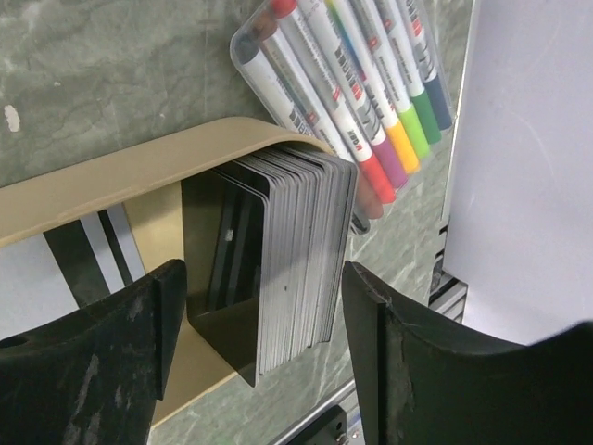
Question: Tell me how far into the scene the spot at [138, 315] sits, measured from the camera. Roughly is fine. Use a full sentence.
Answer: Seen from the camera, the spot at [138, 315] lies at a depth of 10 cm.

Question: How far is the spot at [138, 98] from me, looking through this camera? Roughly is fine. Use a full sentence.
Answer: The spot at [138, 98] appears at a camera distance of 15 cm.

Question: What's the depth to the spot at [128, 196]? Roughly is fine. Use a full sentence.
Answer: The camera sees the spot at [128, 196] at a depth of 12 cm.

Question: Is the separation between the spot at [158, 248] and the camera under 23 cm?
Answer: Yes

Question: What's the z-distance of the spot at [157, 312] from the camera? Roughly is fine. Use a full sentence.
Answer: The picture puts the spot at [157, 312] at a depth of 12 cm.

Question: Could you estimate how far the spot at [209, 225] is from the camera? Roughly is fine. Use a full sentence.
Answer: The z-distance from the camera to the spot at [209, 225] is 16 cm.

Question: Tell me the distance from the viewpoint to the spot at [145, 360]. Roughly is fine. Use a full sentence.
Answer: From where the picture was taken, the spot at [145, 360] is about 10 cm away.

